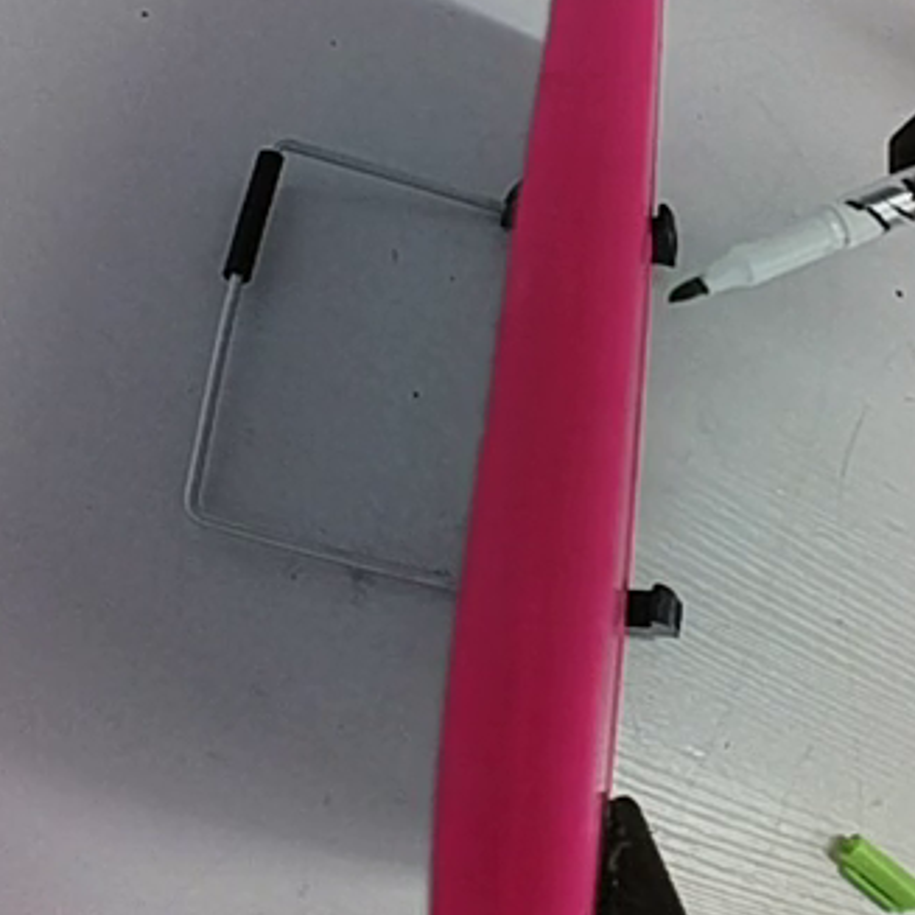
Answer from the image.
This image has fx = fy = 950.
Q1. Is the claim 'the green cap at (860, 860) is not on the left side of the photo' correct?
A1. Yes

Q2. Suppose the green cap at (860, 860) was the goal and the gripper had been traveling to the right as the camera sees it. Has it overshot or stopped short?
A2. Stopped short

